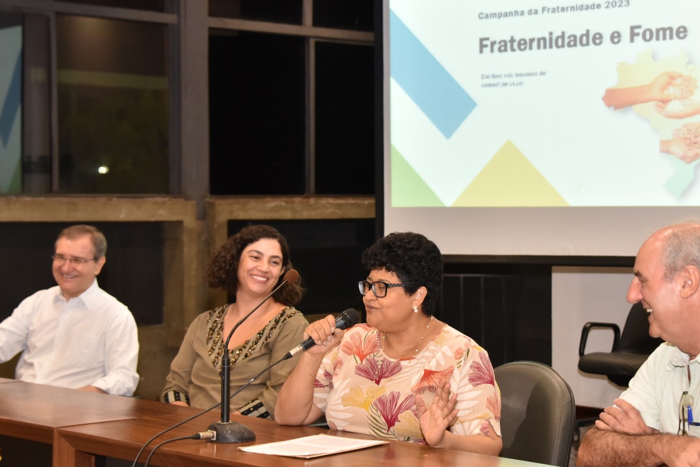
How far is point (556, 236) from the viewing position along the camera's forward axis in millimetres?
4907

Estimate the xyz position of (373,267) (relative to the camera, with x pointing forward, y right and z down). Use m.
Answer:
(2.93, 0.07, 0.10)

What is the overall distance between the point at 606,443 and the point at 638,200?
2668mm

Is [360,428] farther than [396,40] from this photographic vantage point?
No

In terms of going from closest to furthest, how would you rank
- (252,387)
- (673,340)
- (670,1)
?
(673,340) < (252,387) < (670,1)

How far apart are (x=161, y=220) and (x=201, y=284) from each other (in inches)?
18.9

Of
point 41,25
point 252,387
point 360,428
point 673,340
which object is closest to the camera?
point 673,340

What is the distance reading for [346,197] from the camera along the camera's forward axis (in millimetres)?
7110

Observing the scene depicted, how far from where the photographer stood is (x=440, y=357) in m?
2.77

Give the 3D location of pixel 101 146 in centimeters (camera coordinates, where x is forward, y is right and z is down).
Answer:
(632, -155, -54)

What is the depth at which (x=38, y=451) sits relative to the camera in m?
2.76

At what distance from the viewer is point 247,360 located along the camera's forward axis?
3540 millimetres

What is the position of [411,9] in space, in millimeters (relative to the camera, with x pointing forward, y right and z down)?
(5326, 327, -1198)

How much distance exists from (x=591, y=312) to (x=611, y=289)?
20 centimetres

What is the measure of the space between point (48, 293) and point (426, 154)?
6.75 feet

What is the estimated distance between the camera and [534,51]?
4.94m

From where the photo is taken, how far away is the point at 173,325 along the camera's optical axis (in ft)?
21.1

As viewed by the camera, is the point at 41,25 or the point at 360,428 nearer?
the point at 360,428

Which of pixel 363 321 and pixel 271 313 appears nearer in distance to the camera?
pixel 271 313

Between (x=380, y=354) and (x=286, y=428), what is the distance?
343mm

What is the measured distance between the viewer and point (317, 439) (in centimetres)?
252

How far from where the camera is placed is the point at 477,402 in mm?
2649

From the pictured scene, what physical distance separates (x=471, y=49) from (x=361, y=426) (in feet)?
9.18
